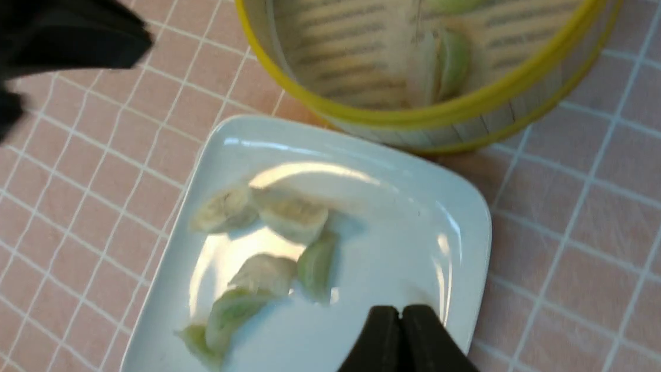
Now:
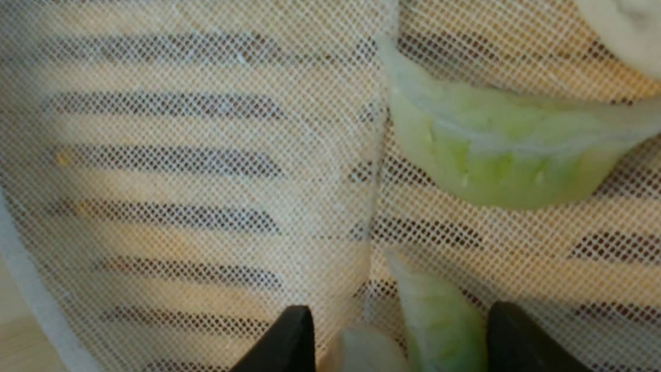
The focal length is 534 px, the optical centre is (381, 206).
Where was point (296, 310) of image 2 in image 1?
on the gripper
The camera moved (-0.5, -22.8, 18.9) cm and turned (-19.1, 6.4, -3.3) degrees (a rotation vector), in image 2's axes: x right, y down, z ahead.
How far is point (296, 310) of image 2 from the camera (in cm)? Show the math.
Match in image 1: it moves with the camera, so can't triangulate
Depth ≈ 11.2 cm
